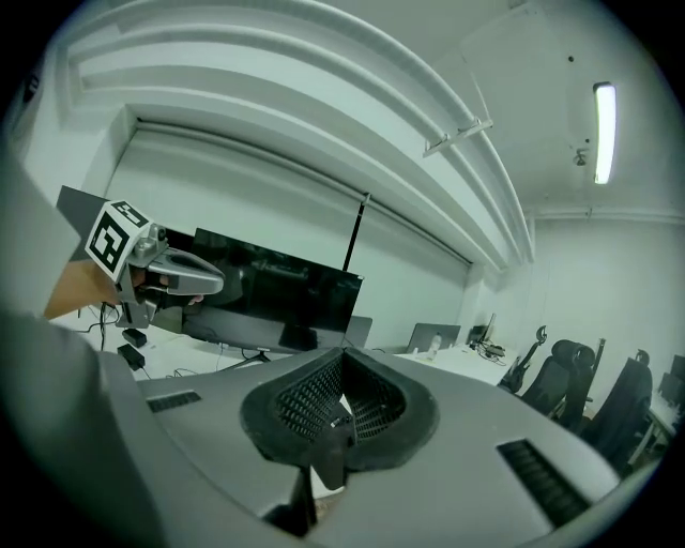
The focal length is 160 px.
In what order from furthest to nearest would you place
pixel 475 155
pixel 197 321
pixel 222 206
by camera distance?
pixel 475 155
pixel 222 206
pixel 197 321

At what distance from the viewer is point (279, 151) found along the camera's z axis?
2.689 feet

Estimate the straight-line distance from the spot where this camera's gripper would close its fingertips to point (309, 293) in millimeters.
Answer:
488

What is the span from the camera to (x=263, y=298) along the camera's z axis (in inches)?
20.36

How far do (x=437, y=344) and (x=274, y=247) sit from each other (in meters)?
1.316

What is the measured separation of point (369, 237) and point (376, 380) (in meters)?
1.157

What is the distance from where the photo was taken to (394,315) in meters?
1.338

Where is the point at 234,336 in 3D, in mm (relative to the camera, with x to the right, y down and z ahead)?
(-382, 232, 488)

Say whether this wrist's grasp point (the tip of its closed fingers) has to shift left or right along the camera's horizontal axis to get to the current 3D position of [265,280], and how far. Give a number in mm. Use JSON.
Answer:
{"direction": "left", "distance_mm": 252}

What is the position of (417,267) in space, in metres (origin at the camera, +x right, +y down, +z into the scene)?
(0.687, -0.035, 1.416)

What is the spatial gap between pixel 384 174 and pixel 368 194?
0.606 feet

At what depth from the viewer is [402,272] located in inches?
52.81

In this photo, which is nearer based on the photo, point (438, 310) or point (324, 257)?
point (324, 257)

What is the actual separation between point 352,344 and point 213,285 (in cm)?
79.9

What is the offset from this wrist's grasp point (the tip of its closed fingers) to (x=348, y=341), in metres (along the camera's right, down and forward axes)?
(0.034, 0.331, 0.727)

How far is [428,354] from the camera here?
3.533 feet

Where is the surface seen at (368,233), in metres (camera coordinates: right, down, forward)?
(0.188, -0.273, 1.174)

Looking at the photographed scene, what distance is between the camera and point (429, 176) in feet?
3.163

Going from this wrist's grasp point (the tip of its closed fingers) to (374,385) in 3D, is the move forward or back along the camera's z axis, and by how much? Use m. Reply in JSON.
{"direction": "back", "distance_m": 0.025}

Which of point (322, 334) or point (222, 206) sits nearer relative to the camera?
point (322, 334)

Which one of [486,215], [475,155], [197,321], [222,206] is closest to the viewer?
[197,321]

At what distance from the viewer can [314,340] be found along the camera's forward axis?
2.002 ft

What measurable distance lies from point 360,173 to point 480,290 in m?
1.972

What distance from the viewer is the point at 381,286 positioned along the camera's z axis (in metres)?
1.255

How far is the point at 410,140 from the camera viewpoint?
870 mm

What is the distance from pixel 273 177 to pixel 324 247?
1.816 ft

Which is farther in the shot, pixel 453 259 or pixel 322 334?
pixel 453 259
